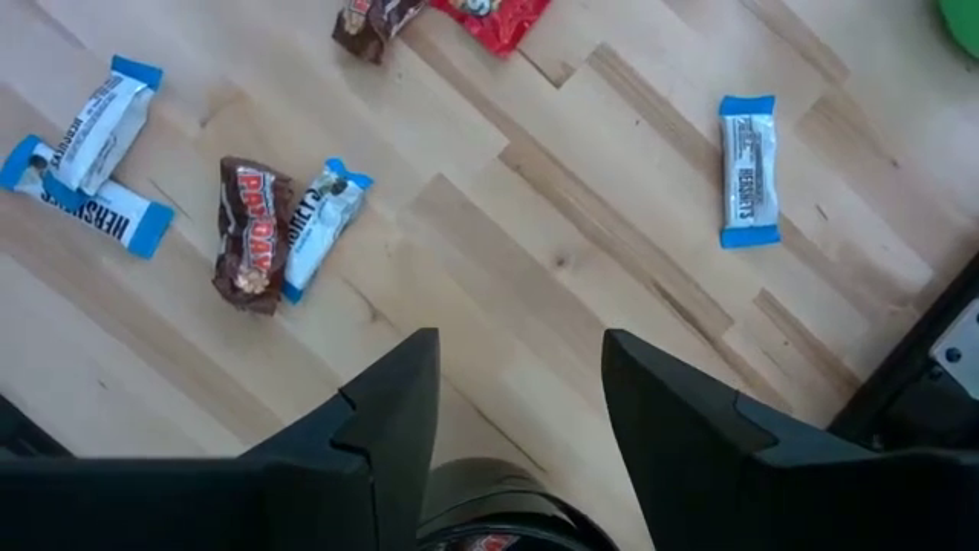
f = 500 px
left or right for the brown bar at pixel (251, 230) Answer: Left
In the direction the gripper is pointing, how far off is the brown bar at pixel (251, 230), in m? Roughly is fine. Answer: 0.17 m
